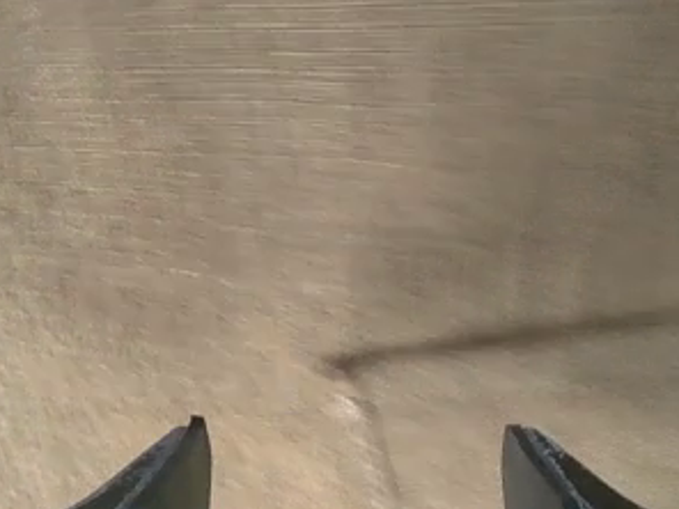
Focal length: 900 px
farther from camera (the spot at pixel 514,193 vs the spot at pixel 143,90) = spot at pixel 143,90
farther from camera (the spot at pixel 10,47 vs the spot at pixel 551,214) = spot at pixel 10,47
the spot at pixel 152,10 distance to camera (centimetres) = 17.4
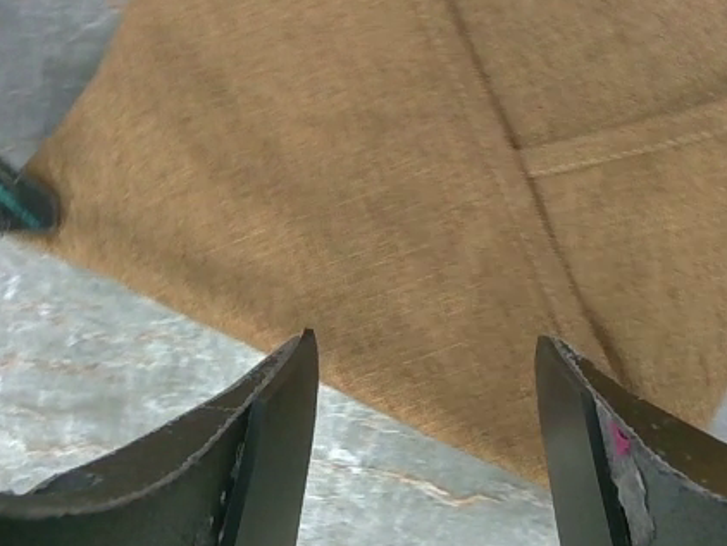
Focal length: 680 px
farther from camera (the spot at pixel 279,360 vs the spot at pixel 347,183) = spot at pixel 347,183
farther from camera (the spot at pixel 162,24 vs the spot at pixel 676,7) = spot at pixel 162,24
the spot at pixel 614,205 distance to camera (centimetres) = 21.8
